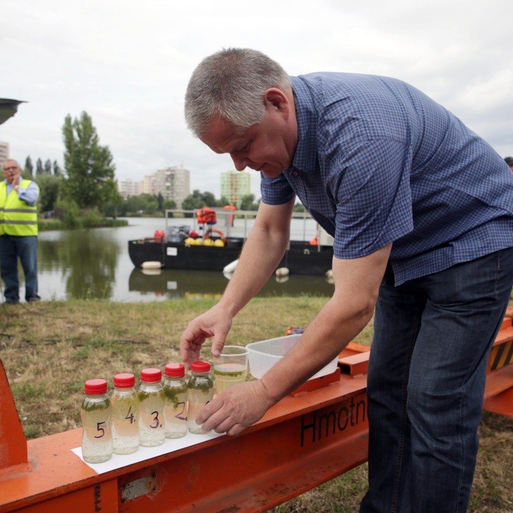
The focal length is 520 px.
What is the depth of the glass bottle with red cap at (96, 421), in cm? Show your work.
Opposite edges: (95, 378), (97, 463)
Physical size ≈ 22.5 cm
Size in pixels = sqrt((97 - 95)^2 + (463 - 378)^2) = 85 px
Depth = focal length * physical size / size in pixels = 520 * 22.5 / 85 = 137.6 cm
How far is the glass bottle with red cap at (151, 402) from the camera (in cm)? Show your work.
Opposite edges: (149, 368), (152, 446)
Physical size ≈ 23.1 cm
Size in pixels = sqrt((152 - 149)^2 + (446 - 368)^2) = 78 px
Depth = focal length * physical size / size in pixels = 520 * 23.1 / 78 = 154.0 cm
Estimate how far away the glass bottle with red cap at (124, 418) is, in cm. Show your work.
Opposite edges: (122, 373), (127, 454)
Physical size ≈ 22.9 cm
Size in pixels = sqrt((127 - 122)^2 + (454 - 373)^2) = 81 px
Depth = focal length * physical size / size in pixels = 520 * 22.9 / 81 = 147.0 cm
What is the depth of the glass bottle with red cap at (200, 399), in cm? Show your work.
Opposite edges: (200, 360), (200, 434)
Physical size ≈ 23.6 cm
Size in pixels = 434 - 360 = 74 px
Depth = focal length * physical size / size in pixels = 520 * 23.6 / 74 = 165.8 cm
